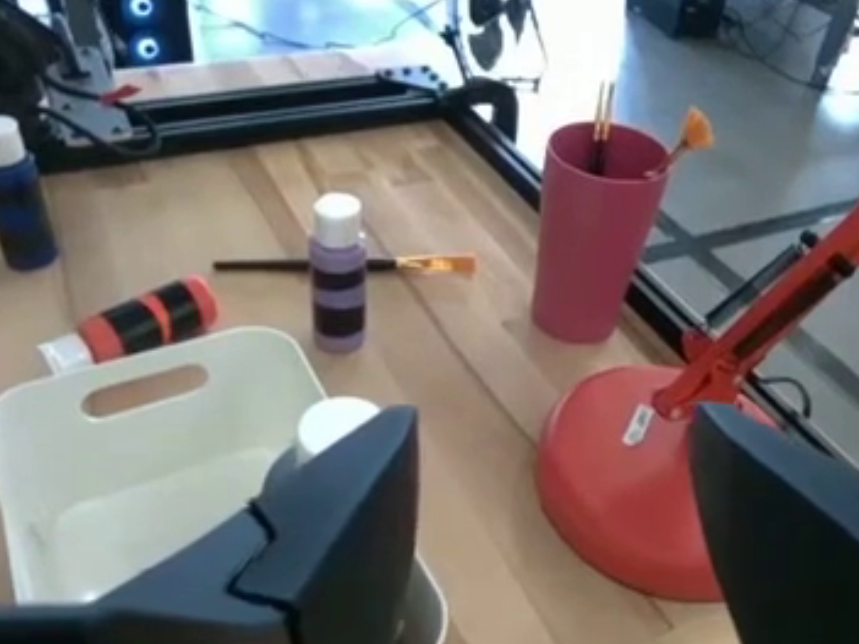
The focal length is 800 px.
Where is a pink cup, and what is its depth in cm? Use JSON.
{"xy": [595, 206], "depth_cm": 46.9}
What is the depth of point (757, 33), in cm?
348.9
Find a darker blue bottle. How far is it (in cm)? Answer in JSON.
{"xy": [3, 160], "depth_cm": 48.4}
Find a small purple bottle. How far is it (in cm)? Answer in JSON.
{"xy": [336, 214], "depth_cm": 44.7}
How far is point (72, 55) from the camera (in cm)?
69.8
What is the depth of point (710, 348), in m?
0.40
